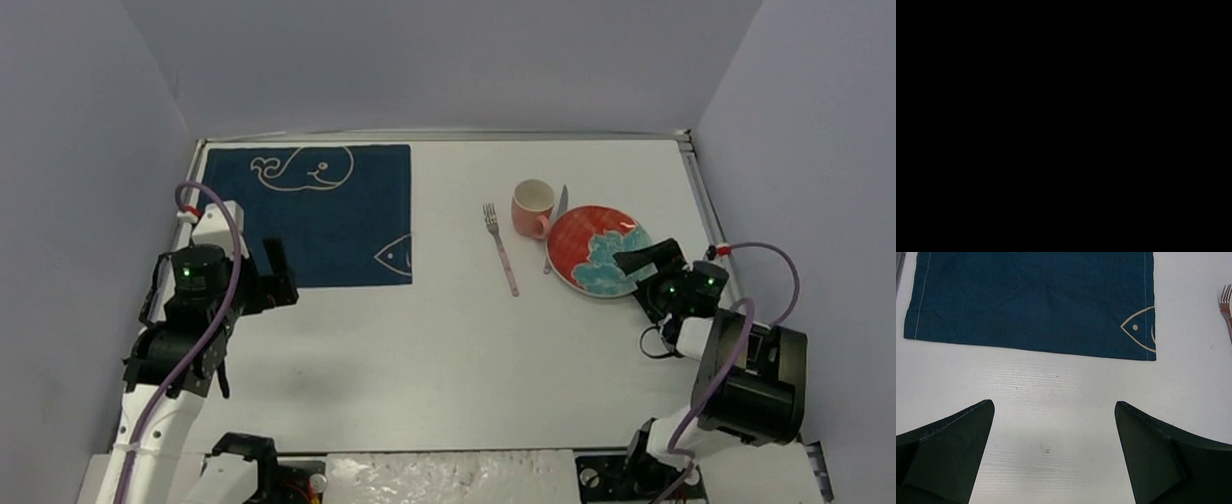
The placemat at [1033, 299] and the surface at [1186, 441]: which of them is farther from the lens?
The placemat at [1033, 299]
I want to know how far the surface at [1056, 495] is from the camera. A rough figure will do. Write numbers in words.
Three hundred thirty-eight millimetres
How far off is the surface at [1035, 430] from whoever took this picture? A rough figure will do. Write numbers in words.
Three hundred forty-nine millimetres
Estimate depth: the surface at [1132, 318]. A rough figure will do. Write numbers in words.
Four hundred three millimetres
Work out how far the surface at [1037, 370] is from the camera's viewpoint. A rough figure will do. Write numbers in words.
Three hundred sixty-five millimetres
